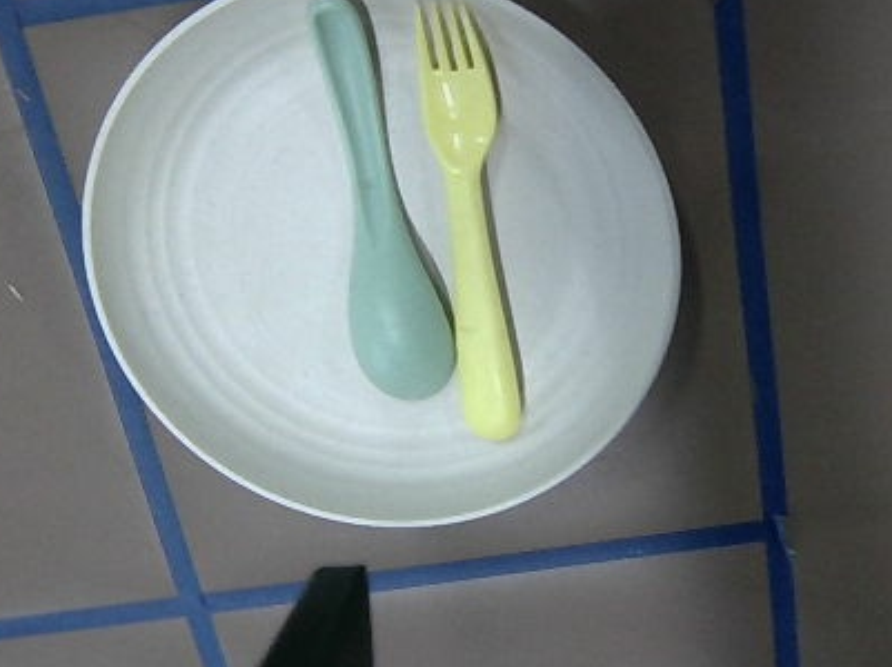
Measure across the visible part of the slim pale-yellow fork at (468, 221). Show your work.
Physical span ≈ 16.0 cm
Opposite edges: (451, 3), (486, 437)
Apparent span = sqrt((486 - 451)^2 + (437 - 3)^2) = 435 px
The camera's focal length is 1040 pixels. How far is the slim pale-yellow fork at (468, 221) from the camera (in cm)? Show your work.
Distance from the camera = focal length * physical span / apparent span = 1040 * 16.0 / 435 = 38.3 cm
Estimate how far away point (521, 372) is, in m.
0.40
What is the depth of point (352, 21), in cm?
33.5
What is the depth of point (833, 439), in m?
0.41
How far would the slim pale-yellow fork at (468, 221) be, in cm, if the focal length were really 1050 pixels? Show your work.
Distance from the camera = focal length * physical span / apparent span = 1050 * 16.0 / 435 = 38.6 cm
